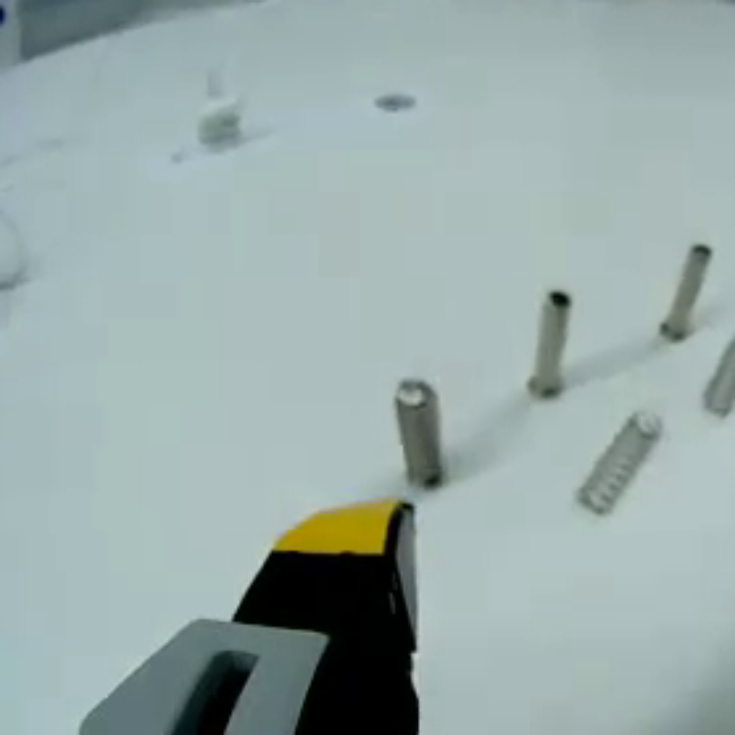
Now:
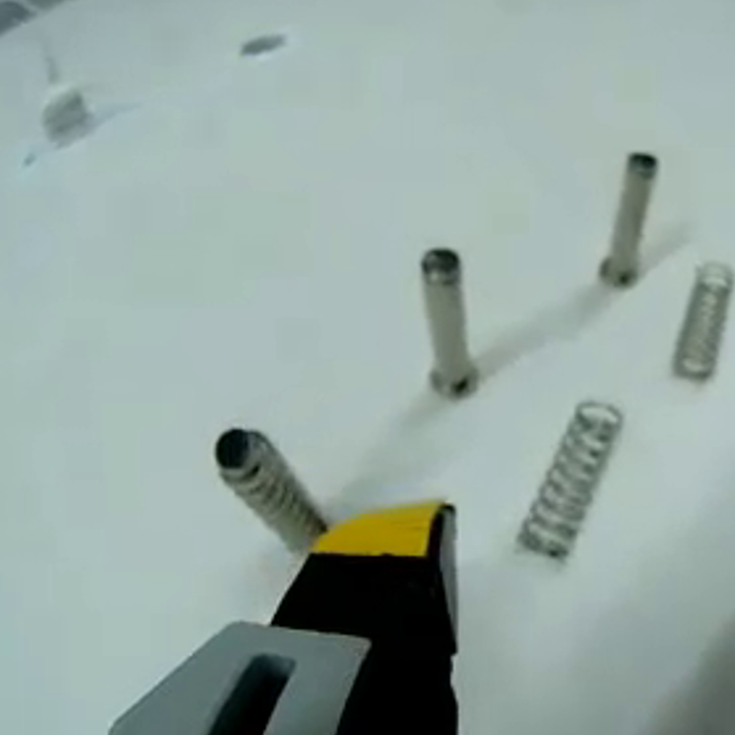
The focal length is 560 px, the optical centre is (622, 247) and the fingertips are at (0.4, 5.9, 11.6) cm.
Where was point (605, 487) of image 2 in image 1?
[639, 478]
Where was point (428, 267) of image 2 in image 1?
[546, 302]
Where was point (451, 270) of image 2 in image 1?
[562, 306]
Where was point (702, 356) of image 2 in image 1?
[725, 398]
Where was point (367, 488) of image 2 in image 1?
[471, 452]
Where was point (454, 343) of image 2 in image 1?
[551, 361]
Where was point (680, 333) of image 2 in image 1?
[712, 379]
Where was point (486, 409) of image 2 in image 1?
[563, 411]
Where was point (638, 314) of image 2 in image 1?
[684, 361]
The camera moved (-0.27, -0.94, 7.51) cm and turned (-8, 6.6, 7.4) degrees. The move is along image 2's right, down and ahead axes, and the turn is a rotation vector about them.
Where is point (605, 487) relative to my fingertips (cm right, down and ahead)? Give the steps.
Same point in image 1: (639, 478)
Lens distortion: large, but it has little effect on this depth
Corrected for the turn = (639, 478) rotated by (8, -6.6, -7.4) degrees = (599, 391)
Shift in y = 391 - 487 = -96 px
Pixels from centre = 391 - 247 = 144 px
Depth = (focal length * move down - pixels from centre * move ahead) / shift = (560 * (-0.94) - 144 * 7.51) / (-96) = (-526.4 - 1081.44) / (-96) = -1607.84 / (-96) = 16.7 cm
Right of the camera ~ -0.6 cm
Down from the camera ~ 7.7 cm
From the fingertips = (right, down, depth) - fingertips = (-0.6, 7.7, 16.7) - (0.4, 5.9, 11.6) = (-1.0, 1.8, 5.1) cm
Would the fingertips close on that exact spot? no
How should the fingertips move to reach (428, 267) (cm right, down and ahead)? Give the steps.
Same point in image 1: (546, 302)
Lens distortion: too large to triangulate
Estimated depth ~ 14.4 cm
Right of the camera ~ -5.2 cm
Down from the camera ~ 0.5 cm
From the fingertips = (right, down, depth) - fingertips = (-5.2, 0.5, 14.4) - (0.4, 5.9, 11.6) = (-5.6, -5.4, 2.8) cm
Would the fingertips close on that exact spot? no
